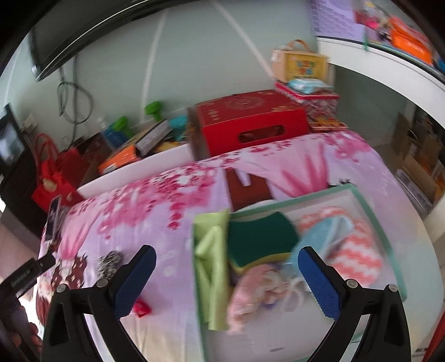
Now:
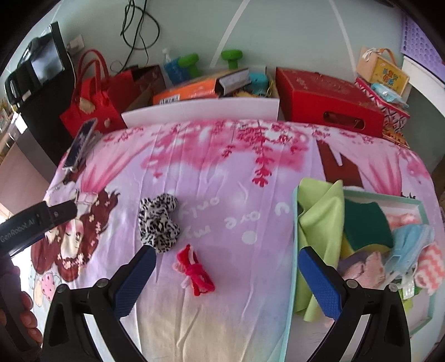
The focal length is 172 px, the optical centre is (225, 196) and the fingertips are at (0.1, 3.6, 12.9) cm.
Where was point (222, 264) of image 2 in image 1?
[153, 293]
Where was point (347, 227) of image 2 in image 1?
[231, 249]
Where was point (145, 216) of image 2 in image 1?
[99, 270]
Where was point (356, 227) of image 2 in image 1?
[245, 246]
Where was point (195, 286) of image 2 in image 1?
[136, 311]
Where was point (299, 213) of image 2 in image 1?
[194, 246]
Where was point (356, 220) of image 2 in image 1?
[246, 239]
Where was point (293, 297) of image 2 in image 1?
[198, 313]
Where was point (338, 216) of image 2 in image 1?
[219, 242]
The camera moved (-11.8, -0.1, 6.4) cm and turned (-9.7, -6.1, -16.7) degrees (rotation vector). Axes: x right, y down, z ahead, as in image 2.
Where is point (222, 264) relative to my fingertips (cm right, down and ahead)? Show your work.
In image 1: (153, 293)
Lens distortion: too large to triangulate
Depth by eye ≈ 19.2 cm
Right of the camera ≈ -0.4 cm
Down from the camera ≈ 8.1 cm
Offset = (right, down, depth) - fingertips = (-0.4, 8.1, 19.2) - (0.1, 3.6, 12.9) = (-0.5, 4.5, 6.3) cm
Would the fingertips close on that exact spot? no
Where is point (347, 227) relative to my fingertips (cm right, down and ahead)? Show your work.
In image 1: (231, 249)
Lens distortion: too large to triangulate
Depth by eye ≈ 15.1 cm
Right of the camera ≈ 13.4 cm
Down from the camera ≈ 3.4 cm
Offset = (right, down, depth) - fingertips = (13.4, 3.4, 15.1) - (0.1, 3.6, 12.9) = (13.3, -0.2, 2.2) cm
Would the fingertips close on that exact spot? no
